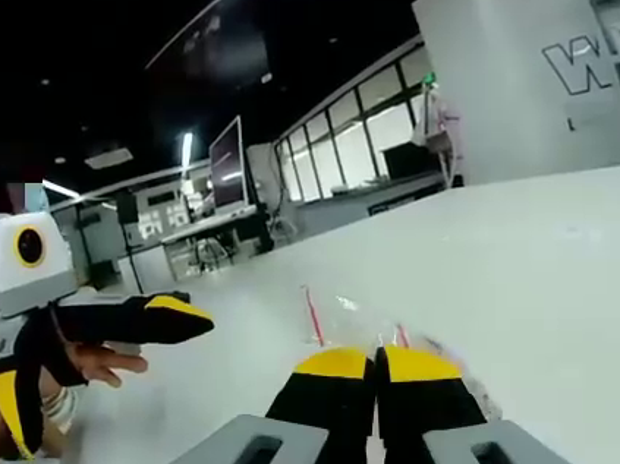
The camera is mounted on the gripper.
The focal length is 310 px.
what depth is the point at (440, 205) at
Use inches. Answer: Approximately 32.5 inches.
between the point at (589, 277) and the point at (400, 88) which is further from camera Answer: The point at (400, 88) lies farther out.
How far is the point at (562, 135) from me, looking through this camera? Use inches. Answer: It's roughly 71.5 inches from the lens.
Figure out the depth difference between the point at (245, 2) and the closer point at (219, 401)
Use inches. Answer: The point at (245, 2) sits 16.9 inches further back.
